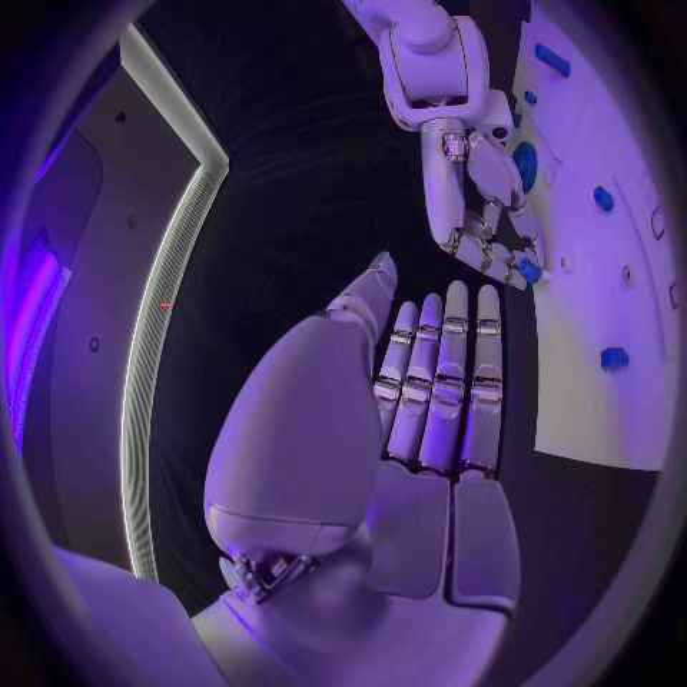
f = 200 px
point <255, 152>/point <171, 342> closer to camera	Point <171, 342>.
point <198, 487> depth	68.9 cm.
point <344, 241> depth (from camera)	77.0 cm.
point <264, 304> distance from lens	80.7 cm.
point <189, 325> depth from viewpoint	92.2 cm.
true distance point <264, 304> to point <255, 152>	116.0 cm.
